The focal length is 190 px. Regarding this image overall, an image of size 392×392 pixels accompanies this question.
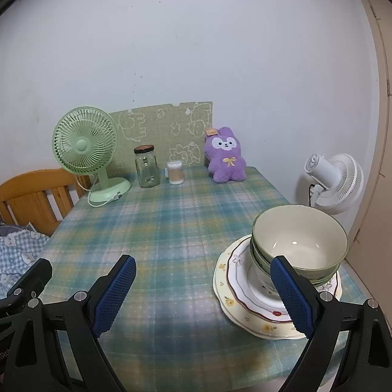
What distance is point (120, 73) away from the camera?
0.56 m

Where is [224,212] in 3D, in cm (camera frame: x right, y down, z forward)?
(7.5, 4.3, 47.8)

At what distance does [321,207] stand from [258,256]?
69.4cm

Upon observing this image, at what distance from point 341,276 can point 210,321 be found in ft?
0.86

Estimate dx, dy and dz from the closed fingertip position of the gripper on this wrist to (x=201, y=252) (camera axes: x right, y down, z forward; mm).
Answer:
(5, 69, 230)

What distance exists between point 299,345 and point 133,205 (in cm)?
53.8

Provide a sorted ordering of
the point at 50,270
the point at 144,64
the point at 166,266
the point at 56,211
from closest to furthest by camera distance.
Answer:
the point at 50,270 < the point at 166,266 < the point at 144,64 < the point at 56,211

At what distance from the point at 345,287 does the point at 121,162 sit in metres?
0.83

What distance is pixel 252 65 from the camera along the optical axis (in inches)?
23.01

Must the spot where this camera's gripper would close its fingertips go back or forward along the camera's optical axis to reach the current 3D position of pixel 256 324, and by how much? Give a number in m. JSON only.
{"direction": "forward", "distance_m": 0.050}

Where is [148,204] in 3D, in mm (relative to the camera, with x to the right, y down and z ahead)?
(-142, 24, 544)

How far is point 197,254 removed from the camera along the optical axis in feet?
1.16

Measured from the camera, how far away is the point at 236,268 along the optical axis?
0.26 meters

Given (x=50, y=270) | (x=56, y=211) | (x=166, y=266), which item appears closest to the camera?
(x=50, y=270)

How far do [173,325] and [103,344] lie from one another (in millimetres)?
117

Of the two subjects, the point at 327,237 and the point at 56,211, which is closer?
the point at 327,237

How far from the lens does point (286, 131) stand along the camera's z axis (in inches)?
28.47

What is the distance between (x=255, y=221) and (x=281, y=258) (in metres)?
0.13

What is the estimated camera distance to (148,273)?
31.4 centimetres

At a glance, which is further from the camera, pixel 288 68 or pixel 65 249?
pixel 288 68

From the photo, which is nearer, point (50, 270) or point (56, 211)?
point (50, 270)

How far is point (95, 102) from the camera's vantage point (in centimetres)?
60.1

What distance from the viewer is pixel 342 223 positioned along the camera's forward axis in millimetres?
1004

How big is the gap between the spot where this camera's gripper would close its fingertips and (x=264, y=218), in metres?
0.14

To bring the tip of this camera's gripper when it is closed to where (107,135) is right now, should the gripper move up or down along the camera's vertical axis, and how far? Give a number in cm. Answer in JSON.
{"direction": "up", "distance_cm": 22.0}

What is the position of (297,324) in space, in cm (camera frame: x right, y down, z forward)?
(4.6, 5.8, 6.0)

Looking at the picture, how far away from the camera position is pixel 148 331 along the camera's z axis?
0.698ft
